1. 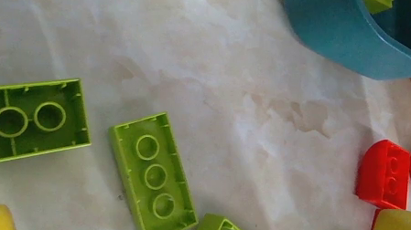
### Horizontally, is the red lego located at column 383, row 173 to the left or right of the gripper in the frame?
right

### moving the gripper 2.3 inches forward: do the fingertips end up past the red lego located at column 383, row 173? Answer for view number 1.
no

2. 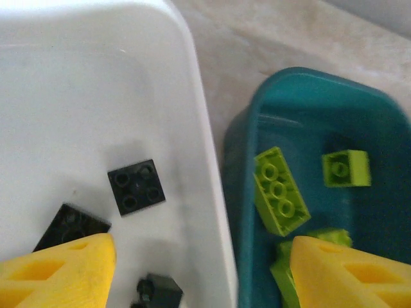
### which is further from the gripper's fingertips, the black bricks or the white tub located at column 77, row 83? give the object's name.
white tub

